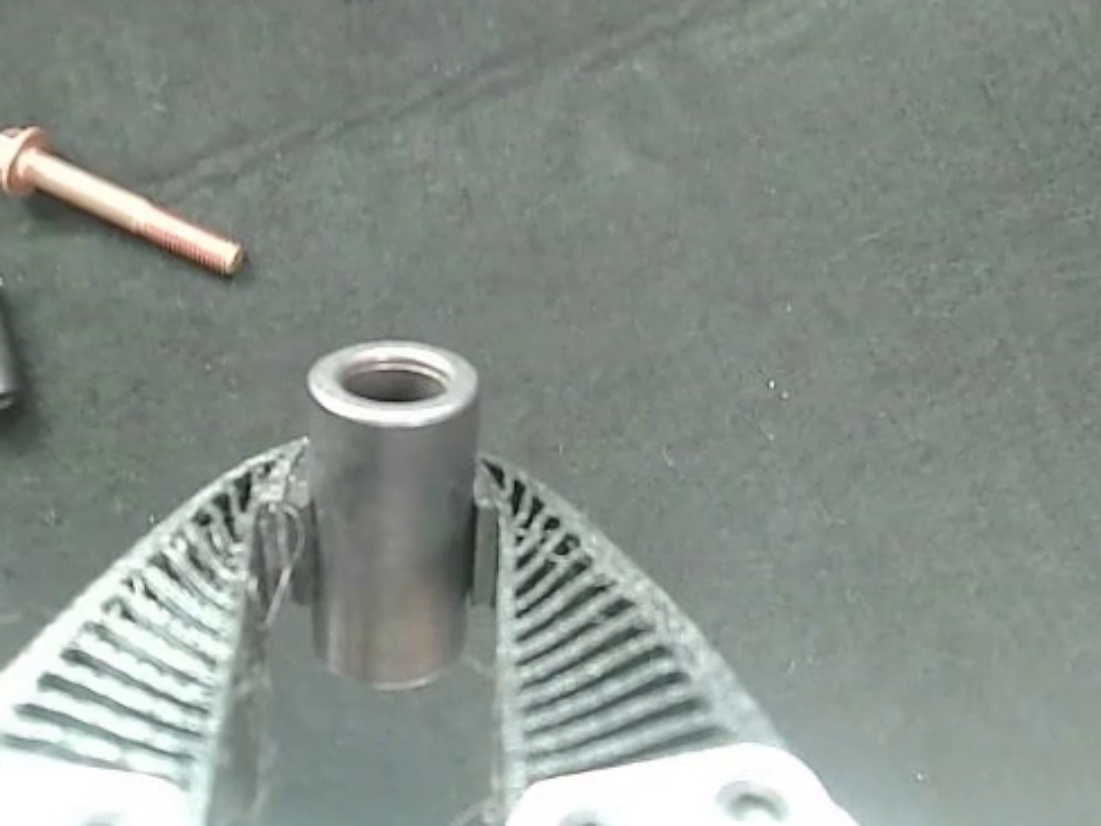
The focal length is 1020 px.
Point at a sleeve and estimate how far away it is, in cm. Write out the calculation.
Location: (391, 515)
Edge pixels: (384, 689), (390, 341)
Size in pixels = √((390 − 384)² + (689 − 341)²) = 348 px
True size ≈ 4.2 cm
Depth = focal length × true size ÷ size in pixels = 1020 × 4.2 ÷ 348 = 12.3 cm
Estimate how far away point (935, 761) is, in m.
0.235
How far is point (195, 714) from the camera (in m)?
0.086
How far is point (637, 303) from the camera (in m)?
0.268
